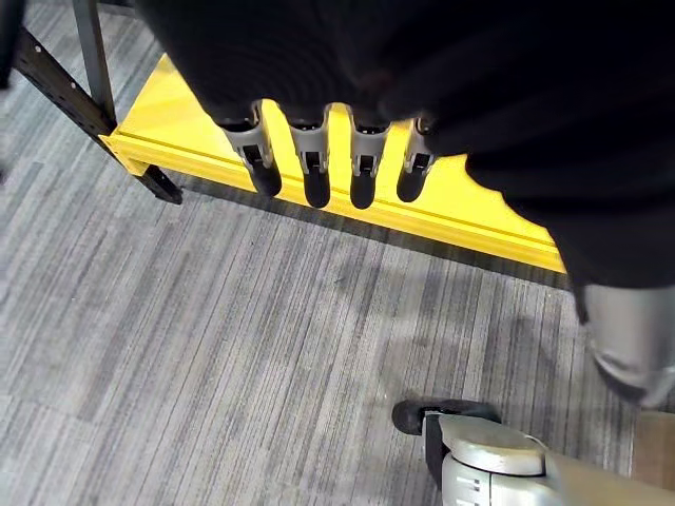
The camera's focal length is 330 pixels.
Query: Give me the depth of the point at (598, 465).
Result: 54.7 cm.
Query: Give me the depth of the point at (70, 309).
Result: 63.9 cm.
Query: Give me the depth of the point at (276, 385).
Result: 59.4 cm.
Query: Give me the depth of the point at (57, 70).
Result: 42.7 cm.
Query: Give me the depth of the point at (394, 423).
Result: 57.3 cm.
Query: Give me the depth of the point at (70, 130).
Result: 74.7 cm.
